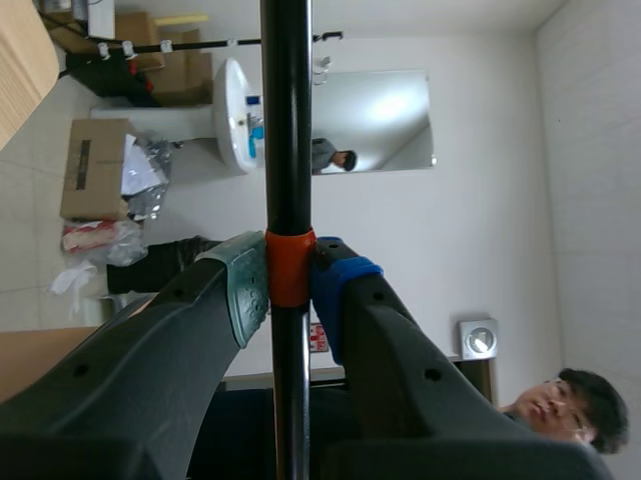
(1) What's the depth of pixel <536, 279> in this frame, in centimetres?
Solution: approx. 237.1 cm
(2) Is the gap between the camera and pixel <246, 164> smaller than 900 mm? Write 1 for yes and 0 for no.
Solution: 0
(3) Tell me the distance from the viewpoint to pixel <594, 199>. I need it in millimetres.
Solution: approx. 2054 mm
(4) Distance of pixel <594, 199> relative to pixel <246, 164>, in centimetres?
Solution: approx. 187.2 cm
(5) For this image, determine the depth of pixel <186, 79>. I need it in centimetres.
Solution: approx. 209.8 cm
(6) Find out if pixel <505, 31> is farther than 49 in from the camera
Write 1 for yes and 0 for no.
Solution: 1
